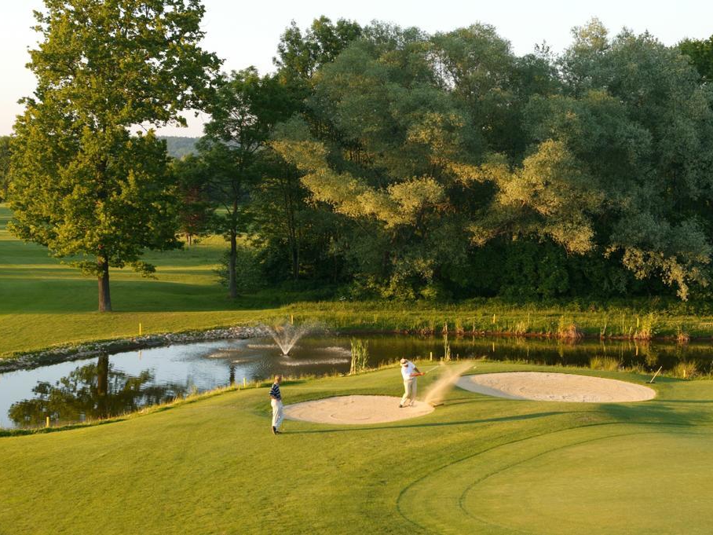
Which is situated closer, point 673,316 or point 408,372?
point 408,372

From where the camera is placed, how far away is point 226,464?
1956cm

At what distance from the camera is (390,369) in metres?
34.5

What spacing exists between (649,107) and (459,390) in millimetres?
36557

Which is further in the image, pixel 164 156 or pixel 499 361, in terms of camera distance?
pixel 164 156

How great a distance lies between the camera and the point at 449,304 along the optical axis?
54.9 m

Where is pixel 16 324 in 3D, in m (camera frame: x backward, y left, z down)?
(-45.43, 20.74, 3.49)

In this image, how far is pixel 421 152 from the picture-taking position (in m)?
54.3

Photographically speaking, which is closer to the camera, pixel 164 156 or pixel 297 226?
pixel 164 156

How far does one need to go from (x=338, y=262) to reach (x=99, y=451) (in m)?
44.7

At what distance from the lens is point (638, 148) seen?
52.3m

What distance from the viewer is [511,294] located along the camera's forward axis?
55.1 meters

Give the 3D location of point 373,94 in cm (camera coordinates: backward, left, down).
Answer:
(-5436, -123, -1253)

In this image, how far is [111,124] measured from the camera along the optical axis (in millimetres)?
50004

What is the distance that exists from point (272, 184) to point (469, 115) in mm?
18465

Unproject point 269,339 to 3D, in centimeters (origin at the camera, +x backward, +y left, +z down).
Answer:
(-4667, 541, 451)

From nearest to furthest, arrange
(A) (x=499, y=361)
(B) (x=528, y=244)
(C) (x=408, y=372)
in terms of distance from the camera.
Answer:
(C) (x=408, y=372) → (A) (x=499, y=361) → (B) (x=528, y=244)

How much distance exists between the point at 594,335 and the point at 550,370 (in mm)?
15832

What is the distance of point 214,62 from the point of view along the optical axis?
53.7 m

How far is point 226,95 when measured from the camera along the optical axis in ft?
191

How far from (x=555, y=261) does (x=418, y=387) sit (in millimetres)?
29575

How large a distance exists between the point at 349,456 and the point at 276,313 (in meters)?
33.2

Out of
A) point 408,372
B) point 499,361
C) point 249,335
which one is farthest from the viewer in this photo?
point 249,335
